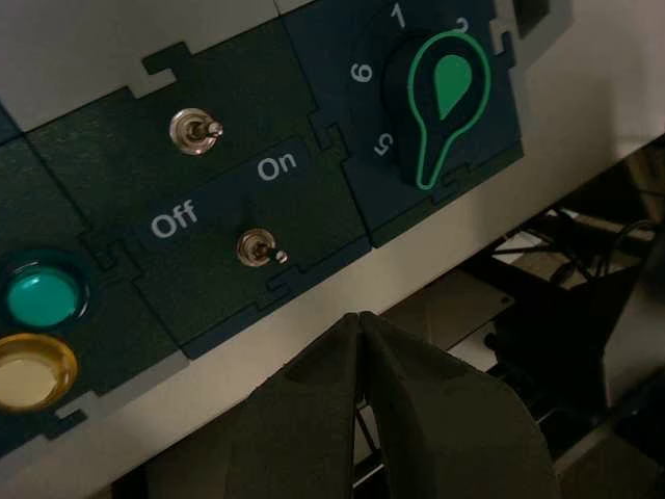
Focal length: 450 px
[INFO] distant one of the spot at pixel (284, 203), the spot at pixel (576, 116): spot at pixel (576, 116)
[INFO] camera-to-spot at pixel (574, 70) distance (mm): 345
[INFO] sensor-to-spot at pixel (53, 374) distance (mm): 168
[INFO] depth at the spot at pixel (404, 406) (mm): 89
